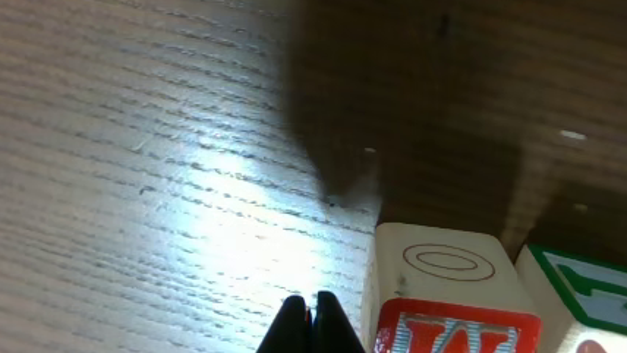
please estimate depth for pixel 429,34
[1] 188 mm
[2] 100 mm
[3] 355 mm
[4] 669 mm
[2]
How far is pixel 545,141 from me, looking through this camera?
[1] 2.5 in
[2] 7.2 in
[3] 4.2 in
[3]
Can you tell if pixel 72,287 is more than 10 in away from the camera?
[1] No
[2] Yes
[1]
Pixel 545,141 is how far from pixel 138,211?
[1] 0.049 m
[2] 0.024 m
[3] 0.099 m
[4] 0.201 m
[3]
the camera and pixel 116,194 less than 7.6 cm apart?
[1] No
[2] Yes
[1]
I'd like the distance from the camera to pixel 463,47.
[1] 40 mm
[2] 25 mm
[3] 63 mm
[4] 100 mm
[4]
